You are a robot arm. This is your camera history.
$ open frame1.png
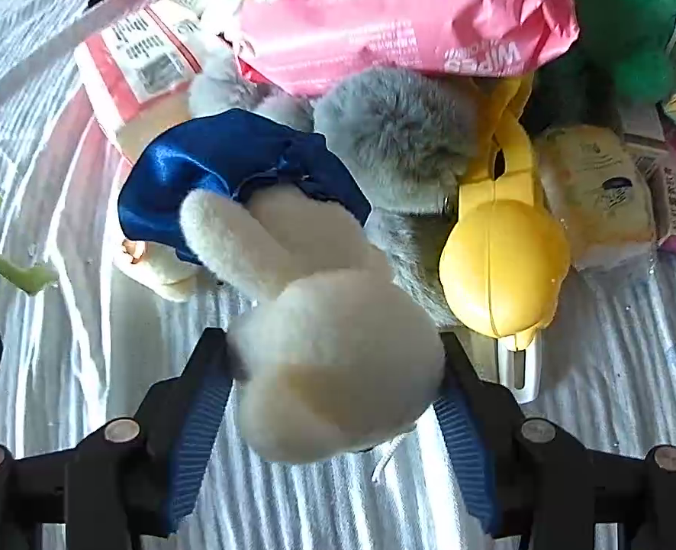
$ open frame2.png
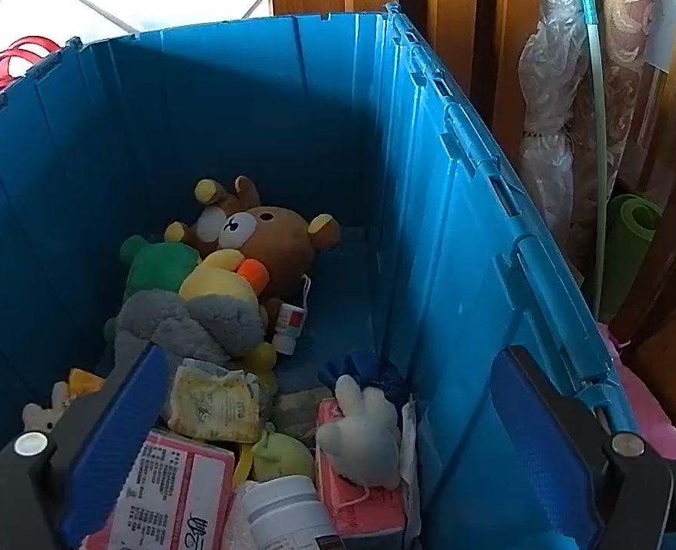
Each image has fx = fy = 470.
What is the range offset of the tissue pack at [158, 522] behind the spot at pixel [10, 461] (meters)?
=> 0.174 m
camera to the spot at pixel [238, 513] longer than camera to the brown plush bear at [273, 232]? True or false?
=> false
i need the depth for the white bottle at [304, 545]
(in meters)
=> 0.218 m
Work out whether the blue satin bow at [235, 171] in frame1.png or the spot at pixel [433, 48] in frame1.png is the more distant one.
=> the spot at pixel [433, 48] in frame1.png
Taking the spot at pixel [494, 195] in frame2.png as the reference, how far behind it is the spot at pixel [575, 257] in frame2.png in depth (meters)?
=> 0.949 m
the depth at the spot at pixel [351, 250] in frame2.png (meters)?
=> 0.622 m
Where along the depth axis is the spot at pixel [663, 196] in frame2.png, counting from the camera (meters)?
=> 1.022 m
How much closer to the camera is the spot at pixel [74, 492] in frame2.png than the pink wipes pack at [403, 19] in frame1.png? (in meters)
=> 0.089 m
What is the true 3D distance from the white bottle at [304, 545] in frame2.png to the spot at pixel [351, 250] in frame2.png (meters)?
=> 0.442 m
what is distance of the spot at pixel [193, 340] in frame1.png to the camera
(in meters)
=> 0.224 m
